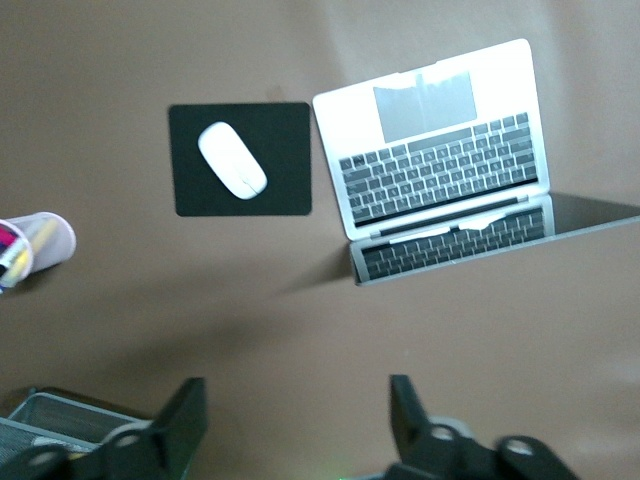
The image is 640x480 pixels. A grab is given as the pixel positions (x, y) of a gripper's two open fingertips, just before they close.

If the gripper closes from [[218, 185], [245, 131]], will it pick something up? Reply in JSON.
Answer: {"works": true}

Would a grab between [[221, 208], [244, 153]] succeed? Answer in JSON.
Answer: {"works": false, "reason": "finger_hits_object"}

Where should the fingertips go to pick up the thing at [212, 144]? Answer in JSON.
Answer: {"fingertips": [[213, 177], [255, 146]]}

